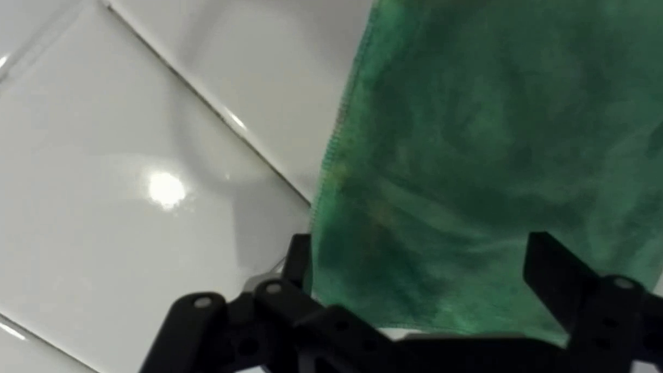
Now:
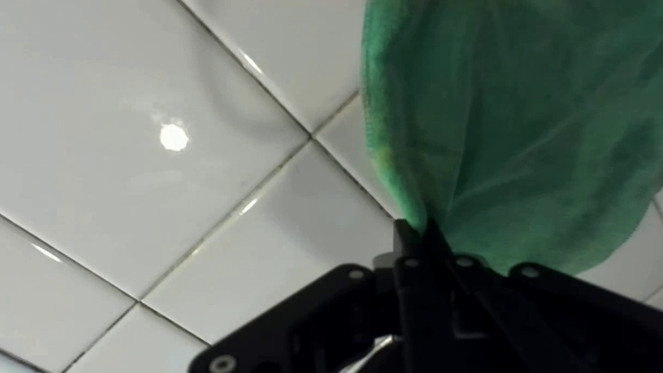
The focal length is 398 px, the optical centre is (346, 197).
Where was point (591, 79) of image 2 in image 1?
[599, 154]
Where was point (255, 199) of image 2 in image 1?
hidden
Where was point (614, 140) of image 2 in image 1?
[625, 210]
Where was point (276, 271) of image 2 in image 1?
hidden
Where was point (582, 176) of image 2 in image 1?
[597, 247]
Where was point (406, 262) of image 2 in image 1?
on the gripper
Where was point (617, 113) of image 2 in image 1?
[626, 184]
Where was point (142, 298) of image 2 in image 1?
out of view
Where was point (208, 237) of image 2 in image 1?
hidden
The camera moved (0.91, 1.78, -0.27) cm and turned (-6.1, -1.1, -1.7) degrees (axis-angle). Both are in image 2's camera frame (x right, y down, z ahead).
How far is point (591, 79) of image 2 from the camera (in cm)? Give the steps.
Match in image 1: (599, 154)
Lens distortion: small
Without the rotation = (599, 154) rotated by (6.1, 1.1, 1.7) degrees = (616, 118)
Parallax in y = 118 - 79 = 39 px
Pixels from centre = 118 - 197 = -79 px
Depth = (focal length × move down - pixels from centre × move ahead) / parallax = (398 × 1.78 - (-79) × (-0.27)) / 39 = (708.44 - 21.33) / 39 = 687.11 / 39 = 17.6 cm
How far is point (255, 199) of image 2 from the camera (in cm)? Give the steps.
Match in image 1: hidden, so can't triangulate
Estimated depth ≈ 17.7 cm
